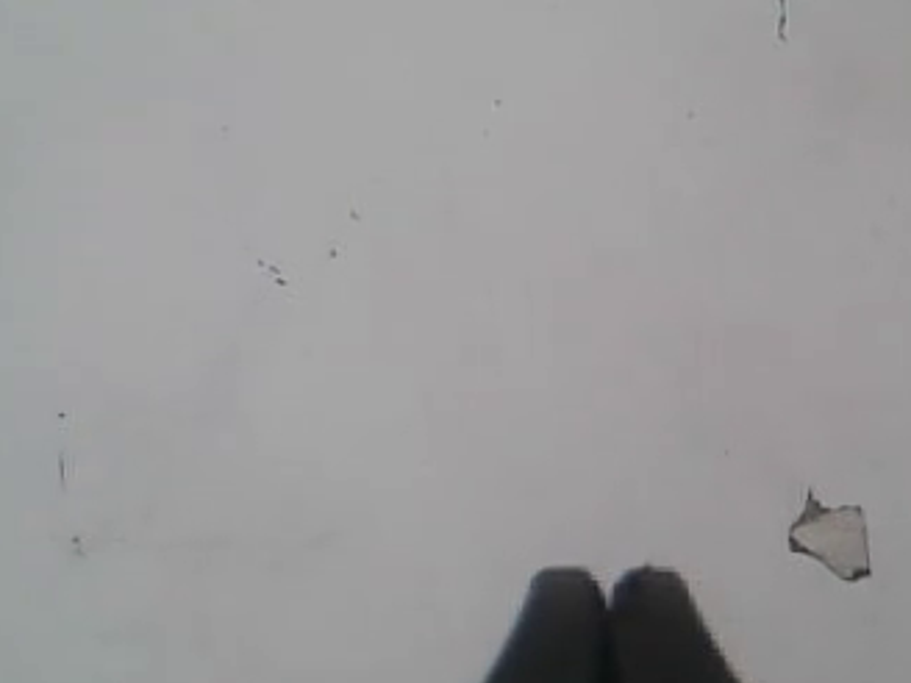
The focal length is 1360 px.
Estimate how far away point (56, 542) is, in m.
0.24
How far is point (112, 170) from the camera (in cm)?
30.7
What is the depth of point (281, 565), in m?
0.26
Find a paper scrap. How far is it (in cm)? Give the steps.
Pixel: (829, 534)
Edges: (799, 515), (867, 552)
Size in pixels = sqrt((867 - 799)^2 + (552 - 515)^2) = 77 px
Physical size ≈ 1.7 cm
Distance from the camera = focal length * physical size / size in pixels = 1360 * 1.7 / 77 = 30.0 cm
